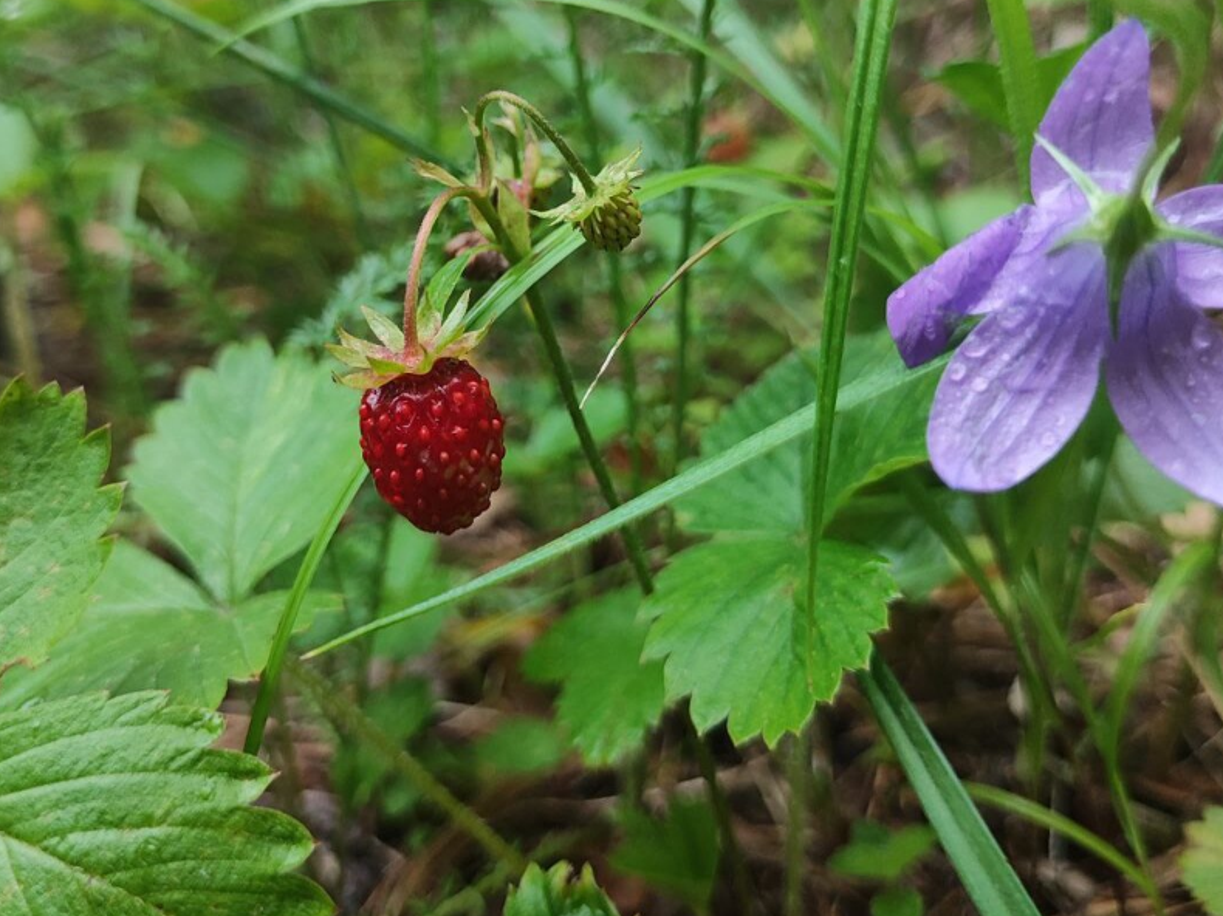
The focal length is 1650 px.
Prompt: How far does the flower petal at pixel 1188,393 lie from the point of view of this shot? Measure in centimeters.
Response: 11.5 cm

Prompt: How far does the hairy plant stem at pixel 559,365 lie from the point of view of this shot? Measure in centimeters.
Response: 13.3 cm

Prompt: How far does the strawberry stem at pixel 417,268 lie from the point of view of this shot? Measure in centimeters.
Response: 12.2 cm

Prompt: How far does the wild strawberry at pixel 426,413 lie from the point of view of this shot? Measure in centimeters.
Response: 12.5 cm

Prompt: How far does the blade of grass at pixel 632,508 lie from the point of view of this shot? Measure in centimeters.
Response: 12.5 cm

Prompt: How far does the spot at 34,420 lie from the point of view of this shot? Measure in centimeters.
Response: 13.6 cm

